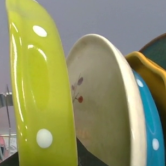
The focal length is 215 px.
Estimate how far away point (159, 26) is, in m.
0.443
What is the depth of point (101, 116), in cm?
16.7
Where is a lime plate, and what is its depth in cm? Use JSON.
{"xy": [45, 114], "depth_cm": 8.4}
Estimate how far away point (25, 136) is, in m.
0.081
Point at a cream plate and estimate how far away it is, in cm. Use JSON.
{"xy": [105, 102], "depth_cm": 16.2}
